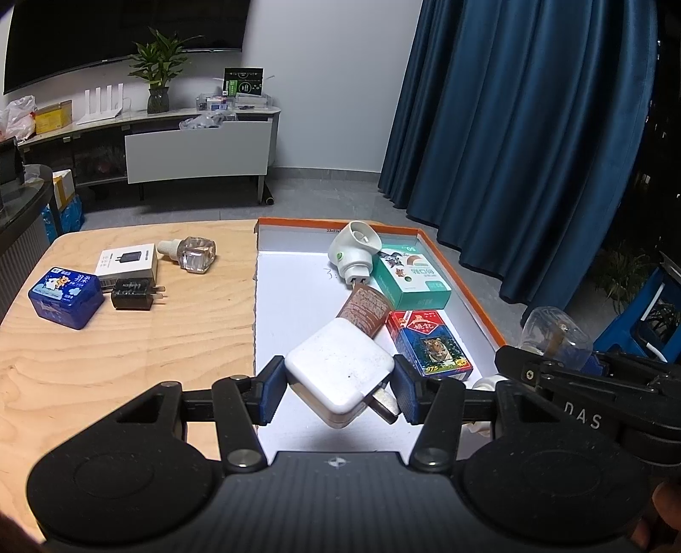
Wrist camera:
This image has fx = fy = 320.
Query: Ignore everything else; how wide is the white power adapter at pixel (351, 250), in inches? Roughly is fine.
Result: 2
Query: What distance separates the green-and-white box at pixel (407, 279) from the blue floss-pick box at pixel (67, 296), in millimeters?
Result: 382
